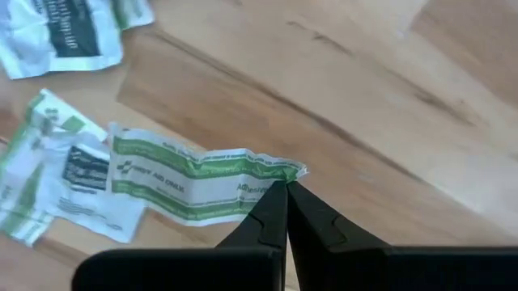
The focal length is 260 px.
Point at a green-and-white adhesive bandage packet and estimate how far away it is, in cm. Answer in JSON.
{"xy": [214, 189], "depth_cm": 13.0}
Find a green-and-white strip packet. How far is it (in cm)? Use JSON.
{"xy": [51, 116], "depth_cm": 12.1}
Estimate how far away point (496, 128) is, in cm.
13.8
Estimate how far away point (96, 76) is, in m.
0.117
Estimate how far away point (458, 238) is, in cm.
15.6
